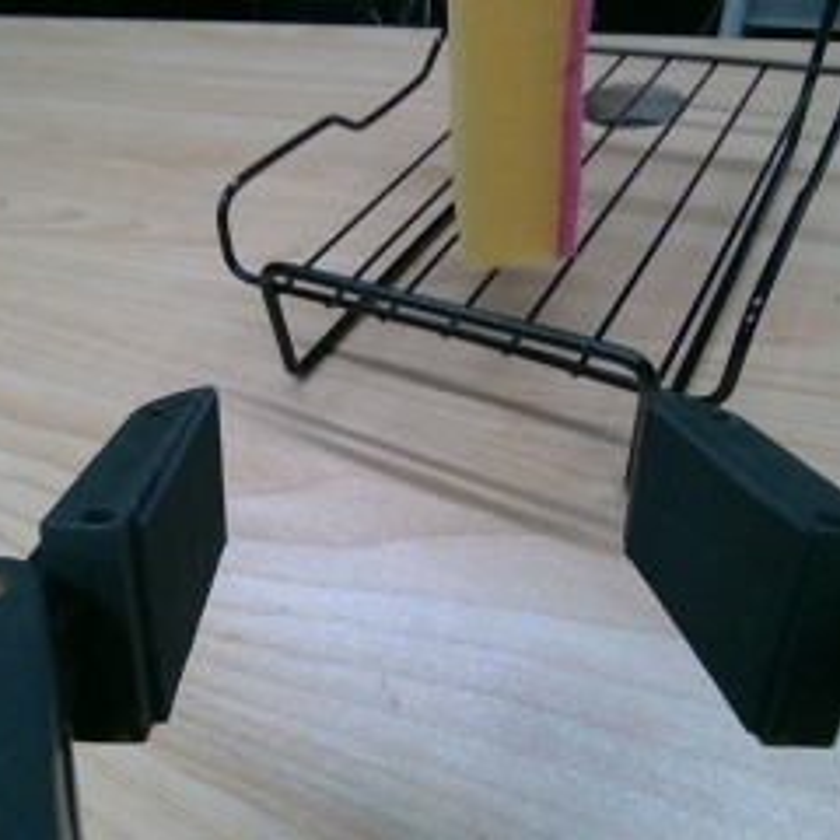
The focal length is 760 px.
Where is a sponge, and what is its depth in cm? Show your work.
Pixel: (512, 124)
Edges: (453, 134), (579, 134)
Apparent size = 579 - 453 = 126 px
Real size ≈ 3.0 cm
Distance = focal length * real size / apparent size = 760 * 3.0 / 126 = 18.1 cm
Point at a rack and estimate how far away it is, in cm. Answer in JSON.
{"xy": [449, 306], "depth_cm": 18.2}
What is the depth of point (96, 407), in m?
0.25
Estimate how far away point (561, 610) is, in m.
0.17
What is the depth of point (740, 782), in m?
0.14
